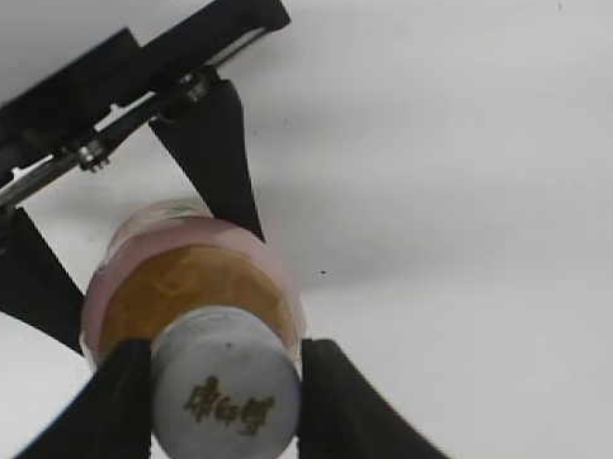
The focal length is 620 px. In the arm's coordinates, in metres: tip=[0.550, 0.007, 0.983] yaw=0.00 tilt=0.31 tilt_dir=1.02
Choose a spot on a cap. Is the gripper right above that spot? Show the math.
Cap: at (225, 407)
Spot straight below the gripper: (228, 387)
Error right in the image ≈ -0.002 m
Error up in the image ≈ 0.000 m
Image right, in the arm's axes = (cos(yaw), sin(yaw)) = (cos(0.00), sin(0.00)) = (1.000, 0.000)
Image up, in the arm's axes = (-sin(yaw), cos(yaw)) = (0.000, 1.000)
Move = error right × image right + error up × image up = -0.002 × (1.000, 0.000) + 0.000 × (0.000, 1.000) = (-0.002, 0.000) m
New position = tip + move = (0.550, 0.007) + (-0.002, 0.000) = (0.548, 0.007) m
Distance to move = √((-0.002)² + 0.000²) = 0.002 m
Lined up (within 0.02 m)? 0.002 < 0.02, so yes
